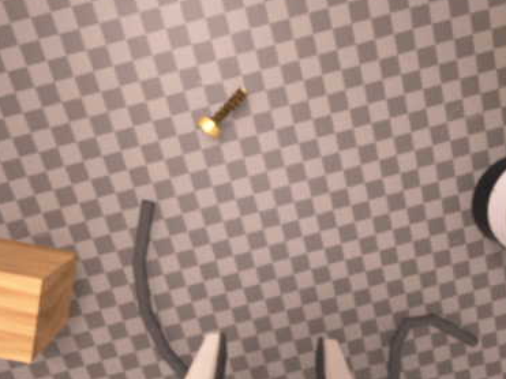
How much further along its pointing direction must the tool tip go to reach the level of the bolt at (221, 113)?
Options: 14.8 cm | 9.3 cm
9.3 cm
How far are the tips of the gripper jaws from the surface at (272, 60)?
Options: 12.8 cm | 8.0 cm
12.8 cm
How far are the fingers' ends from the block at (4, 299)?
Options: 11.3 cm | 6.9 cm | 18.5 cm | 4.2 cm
11.3 cm
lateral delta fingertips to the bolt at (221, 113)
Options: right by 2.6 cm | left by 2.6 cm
left by 2.6 cm
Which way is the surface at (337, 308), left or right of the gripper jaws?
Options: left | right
right
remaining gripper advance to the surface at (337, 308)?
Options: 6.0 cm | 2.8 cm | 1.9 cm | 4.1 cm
6.0 cm
